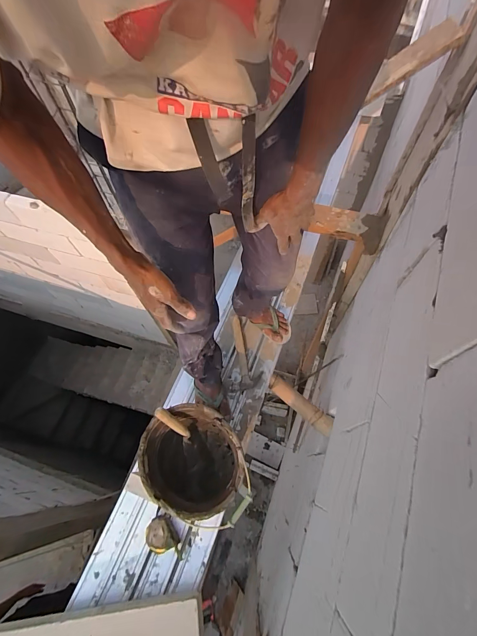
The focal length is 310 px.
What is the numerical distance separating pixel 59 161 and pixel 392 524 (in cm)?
60.9

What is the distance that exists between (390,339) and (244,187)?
415 mm

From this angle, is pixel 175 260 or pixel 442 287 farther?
pixel 175 260

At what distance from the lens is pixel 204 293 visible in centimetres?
69.6

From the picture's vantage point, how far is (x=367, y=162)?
2439mm

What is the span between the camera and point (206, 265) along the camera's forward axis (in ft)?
2.228

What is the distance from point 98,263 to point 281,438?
79.24 inches

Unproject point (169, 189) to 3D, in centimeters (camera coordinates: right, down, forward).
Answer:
(-11.5, -21.5, 51.4)

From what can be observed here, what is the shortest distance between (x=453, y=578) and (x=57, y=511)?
8.403 ft

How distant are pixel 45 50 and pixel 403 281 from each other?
0.686 meters

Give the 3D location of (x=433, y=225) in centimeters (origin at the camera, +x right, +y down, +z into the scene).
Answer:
(37.1, -17.5, 58.6)

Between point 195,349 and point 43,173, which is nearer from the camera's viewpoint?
point 43,173

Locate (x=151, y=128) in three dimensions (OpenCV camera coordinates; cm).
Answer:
(-11.3, -24.7, 40.1)

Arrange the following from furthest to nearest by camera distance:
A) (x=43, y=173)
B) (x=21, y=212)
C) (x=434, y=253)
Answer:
(x=21, y=212) → (x=434, y=253) → (x=43, y=173)

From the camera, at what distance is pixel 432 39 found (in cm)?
79.8

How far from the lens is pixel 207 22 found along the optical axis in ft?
0.833

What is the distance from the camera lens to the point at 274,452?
261.1 cm

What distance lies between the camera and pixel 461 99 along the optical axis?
0.677 m

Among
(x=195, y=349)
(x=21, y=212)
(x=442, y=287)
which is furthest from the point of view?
(x=21, y=212)

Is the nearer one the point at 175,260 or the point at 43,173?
the point at 43,173

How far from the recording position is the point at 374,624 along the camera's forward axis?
0.347 m

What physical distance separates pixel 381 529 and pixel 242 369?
2.458 ft

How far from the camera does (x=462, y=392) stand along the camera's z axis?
0.324m
